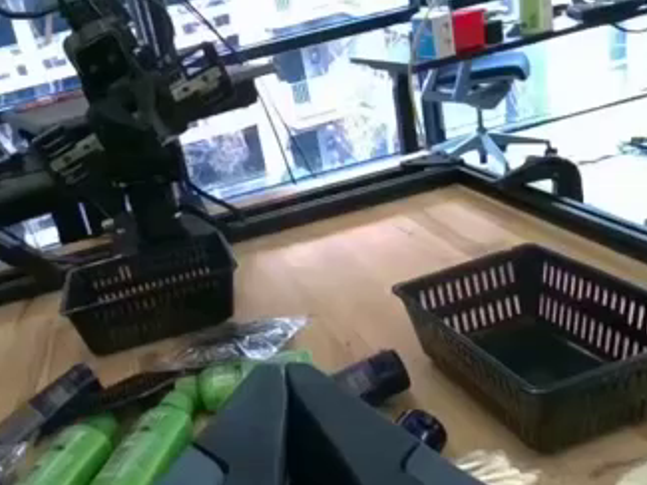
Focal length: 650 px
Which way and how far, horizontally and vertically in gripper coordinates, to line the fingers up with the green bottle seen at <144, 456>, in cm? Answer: To center the green bottle seen at <144, 456> on the tool axis, the gripper moves 6.1 centimeters left and 17.8 centimeters down.
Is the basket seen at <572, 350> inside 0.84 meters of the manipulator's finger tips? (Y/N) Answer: Y.
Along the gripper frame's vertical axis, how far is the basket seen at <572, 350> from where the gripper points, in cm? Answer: The up/down offset of the basket seen at <572, 350> from the tool axis, in gripper coordinates, is 13.8 centimeters down.
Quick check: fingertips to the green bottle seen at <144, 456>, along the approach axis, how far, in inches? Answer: Something like 8.7 inches.
